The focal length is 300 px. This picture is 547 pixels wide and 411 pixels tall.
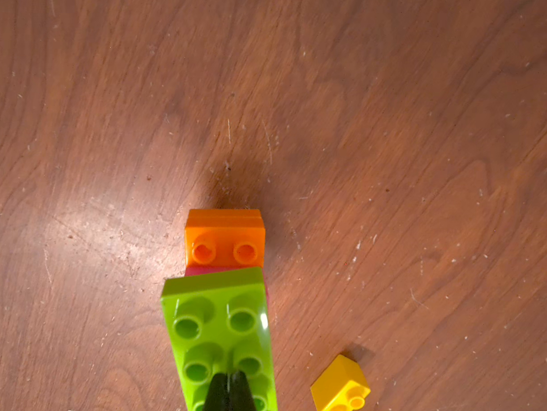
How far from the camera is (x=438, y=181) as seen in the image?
0.554 feet

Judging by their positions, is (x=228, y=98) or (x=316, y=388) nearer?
(x=228, y=98)

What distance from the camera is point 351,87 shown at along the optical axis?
14.8 centimetres

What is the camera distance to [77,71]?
0.126 metres

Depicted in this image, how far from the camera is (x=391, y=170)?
0.163m

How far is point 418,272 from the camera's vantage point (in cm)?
18.5

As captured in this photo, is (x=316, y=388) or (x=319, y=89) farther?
(x=316, y=388)

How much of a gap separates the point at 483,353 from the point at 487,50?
0.169m

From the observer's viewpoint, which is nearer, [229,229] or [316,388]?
[229,229]

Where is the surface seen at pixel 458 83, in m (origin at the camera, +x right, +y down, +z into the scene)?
(0.084, -0.052, 0.155)

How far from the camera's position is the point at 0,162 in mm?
131

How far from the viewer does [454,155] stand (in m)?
0.166

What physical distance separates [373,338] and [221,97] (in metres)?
0.161

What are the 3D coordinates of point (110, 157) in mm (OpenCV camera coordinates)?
(-80, -22, 139)

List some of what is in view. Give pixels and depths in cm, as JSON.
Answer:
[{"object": "long green brick", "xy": [220, 329], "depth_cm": 9.3}]

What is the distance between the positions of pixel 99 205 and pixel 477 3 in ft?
0.633

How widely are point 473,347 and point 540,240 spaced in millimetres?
72

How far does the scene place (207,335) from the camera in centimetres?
9.2
